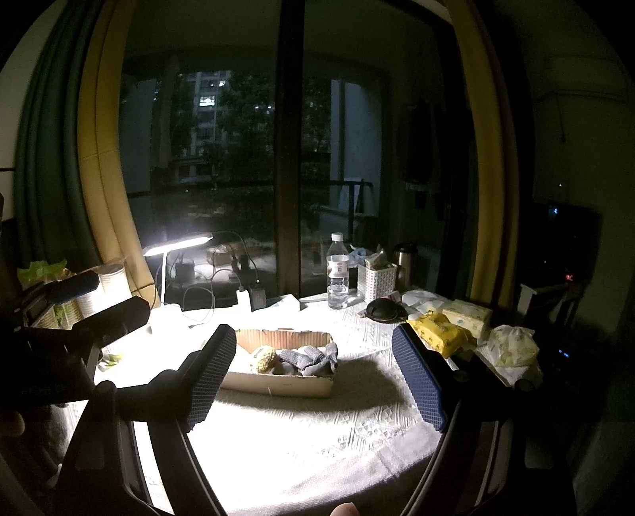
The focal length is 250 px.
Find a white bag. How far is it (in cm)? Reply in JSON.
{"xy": [512, 346], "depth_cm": 39.3}
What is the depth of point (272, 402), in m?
0.383
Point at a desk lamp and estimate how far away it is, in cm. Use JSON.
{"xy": [197, 239], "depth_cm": 45.4}
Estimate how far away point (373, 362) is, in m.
0.490
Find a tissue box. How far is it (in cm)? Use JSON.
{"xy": [464, 314], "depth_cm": 51.4}
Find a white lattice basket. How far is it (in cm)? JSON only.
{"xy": [373, 283], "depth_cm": 72.1}
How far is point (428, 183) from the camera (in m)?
0.986
